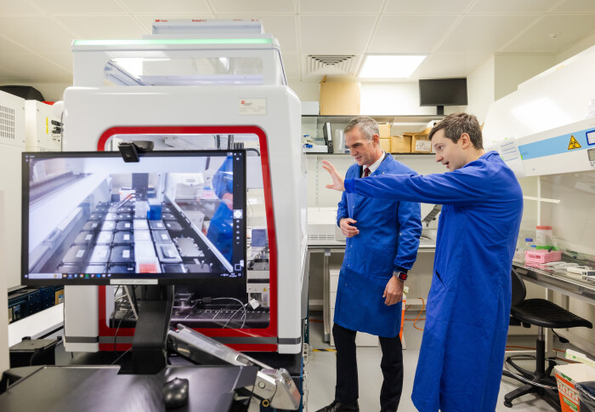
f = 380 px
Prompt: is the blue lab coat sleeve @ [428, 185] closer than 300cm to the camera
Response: Yes.

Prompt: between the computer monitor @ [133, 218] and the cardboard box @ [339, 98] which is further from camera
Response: The cardboard box.

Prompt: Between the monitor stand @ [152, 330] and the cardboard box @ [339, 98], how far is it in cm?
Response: 287cm.

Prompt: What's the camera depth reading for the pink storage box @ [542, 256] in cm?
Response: 222cm.

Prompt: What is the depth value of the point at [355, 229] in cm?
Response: 175cm.

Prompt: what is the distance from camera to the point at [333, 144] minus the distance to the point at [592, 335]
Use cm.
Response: 95cm.

